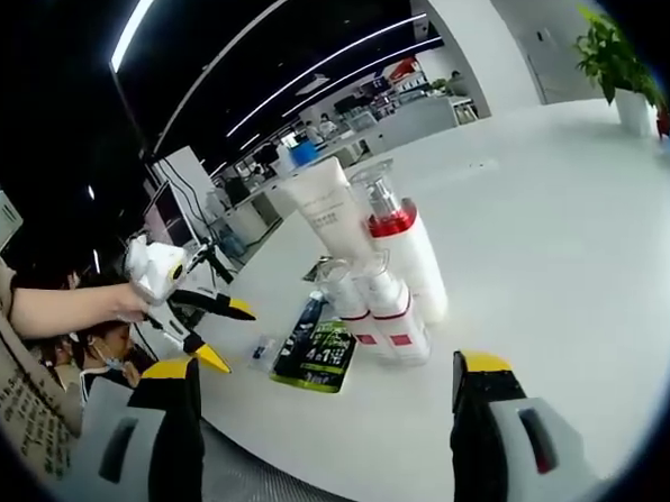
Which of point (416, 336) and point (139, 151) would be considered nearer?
point (416, 336)

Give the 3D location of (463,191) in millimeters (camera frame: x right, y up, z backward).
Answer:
(250, 115, -401)

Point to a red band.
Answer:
(392,222)

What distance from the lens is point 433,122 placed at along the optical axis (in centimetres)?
99.0

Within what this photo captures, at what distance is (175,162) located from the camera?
3.041m

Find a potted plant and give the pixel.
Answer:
[619, 52]

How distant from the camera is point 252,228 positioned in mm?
3353

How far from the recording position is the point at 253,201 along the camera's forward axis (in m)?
3.368

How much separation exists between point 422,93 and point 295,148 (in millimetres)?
2741

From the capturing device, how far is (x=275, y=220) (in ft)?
11.393

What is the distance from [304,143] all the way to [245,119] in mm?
2099

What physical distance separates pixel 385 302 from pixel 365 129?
10.191 ft

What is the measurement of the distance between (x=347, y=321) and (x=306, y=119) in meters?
5.031

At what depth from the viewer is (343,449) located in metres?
0.152

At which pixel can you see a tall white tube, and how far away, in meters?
(325, 209), 0.202 meters

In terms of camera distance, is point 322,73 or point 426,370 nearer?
point 426,370

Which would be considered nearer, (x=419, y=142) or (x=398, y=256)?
(x=398, y=256)

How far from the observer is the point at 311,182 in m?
0.194

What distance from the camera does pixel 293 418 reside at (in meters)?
0.203

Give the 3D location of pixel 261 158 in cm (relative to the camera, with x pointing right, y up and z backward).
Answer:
(-122.6, 155.6, -362.9)
